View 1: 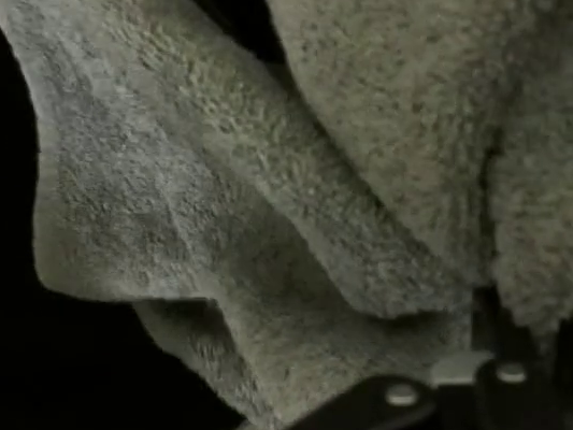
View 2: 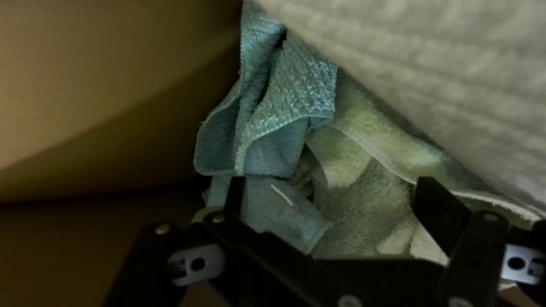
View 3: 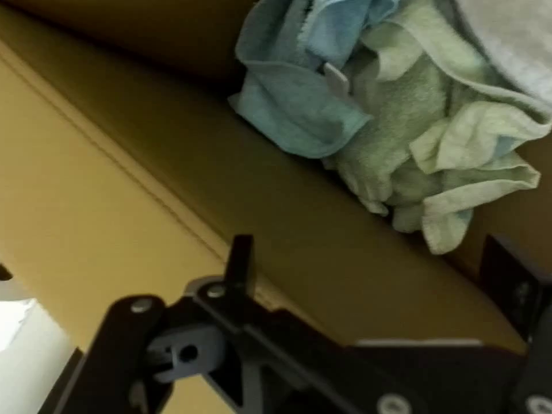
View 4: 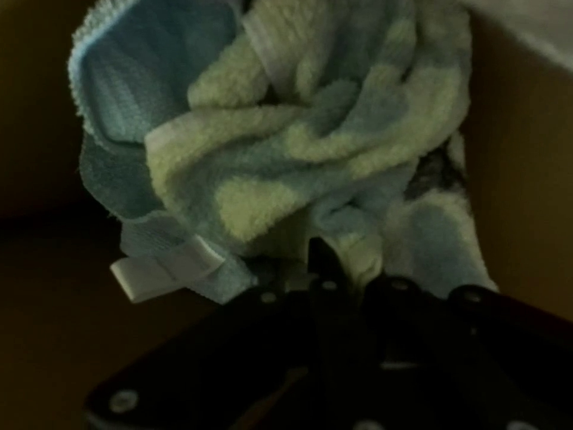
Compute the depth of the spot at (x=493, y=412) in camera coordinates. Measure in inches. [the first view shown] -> 4.3
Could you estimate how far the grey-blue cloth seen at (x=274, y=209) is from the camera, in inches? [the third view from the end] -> 9.5
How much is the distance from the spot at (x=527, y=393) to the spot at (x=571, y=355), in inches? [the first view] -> 1.5
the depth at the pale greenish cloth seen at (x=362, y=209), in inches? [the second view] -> 9.1
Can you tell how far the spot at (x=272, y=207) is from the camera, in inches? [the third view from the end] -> 9.6
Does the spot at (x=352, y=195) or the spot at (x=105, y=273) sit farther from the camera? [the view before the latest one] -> spot at (x=352, y=195)
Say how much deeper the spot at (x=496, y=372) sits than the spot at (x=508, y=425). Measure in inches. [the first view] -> 0.8
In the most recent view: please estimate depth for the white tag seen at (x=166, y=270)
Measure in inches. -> 6.5
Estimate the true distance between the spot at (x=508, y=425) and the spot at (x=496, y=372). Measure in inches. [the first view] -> 0.8
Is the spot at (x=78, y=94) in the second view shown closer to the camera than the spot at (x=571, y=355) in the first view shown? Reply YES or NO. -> NO.
